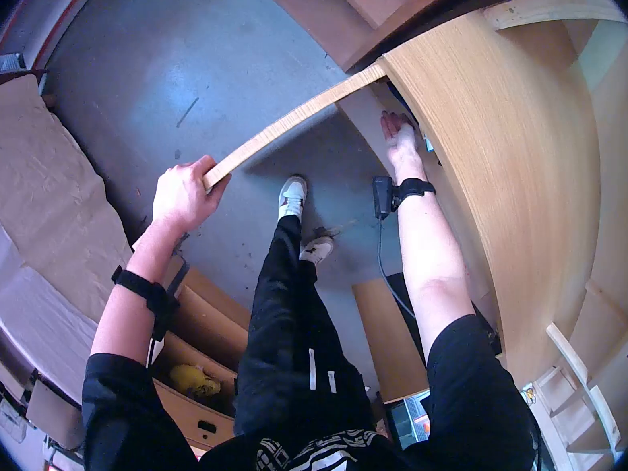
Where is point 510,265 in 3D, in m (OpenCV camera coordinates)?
(0.385, 0.059, 0.370)

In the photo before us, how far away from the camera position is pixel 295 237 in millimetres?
935

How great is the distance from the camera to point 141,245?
25.9cm

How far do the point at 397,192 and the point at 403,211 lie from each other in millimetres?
39

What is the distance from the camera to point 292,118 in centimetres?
28.0

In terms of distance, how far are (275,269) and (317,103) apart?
0.624m

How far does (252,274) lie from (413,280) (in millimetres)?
1043

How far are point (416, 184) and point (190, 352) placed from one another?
1.072 meters

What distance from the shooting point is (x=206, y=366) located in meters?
0.933

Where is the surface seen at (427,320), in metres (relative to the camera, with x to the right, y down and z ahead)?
(0.137, 0.103, 0.266)

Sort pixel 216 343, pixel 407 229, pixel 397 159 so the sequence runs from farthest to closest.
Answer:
pixel 216 343
pixel 397 159
pixel 407 229

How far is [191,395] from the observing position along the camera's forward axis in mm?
865

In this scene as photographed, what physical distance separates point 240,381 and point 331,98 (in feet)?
1.916

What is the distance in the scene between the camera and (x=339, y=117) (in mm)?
917

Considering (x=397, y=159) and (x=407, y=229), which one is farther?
(x=397, y=159)

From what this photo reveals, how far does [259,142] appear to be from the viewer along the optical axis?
290 mm

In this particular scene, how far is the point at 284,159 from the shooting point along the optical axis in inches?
39.64

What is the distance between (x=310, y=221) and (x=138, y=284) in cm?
88.8

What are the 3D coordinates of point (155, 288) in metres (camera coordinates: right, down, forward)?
(-0.191, 0.065, 0.250)

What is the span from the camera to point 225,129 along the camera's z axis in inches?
38.94

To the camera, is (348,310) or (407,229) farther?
(348,310)

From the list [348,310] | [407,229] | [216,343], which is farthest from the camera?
[348,310]
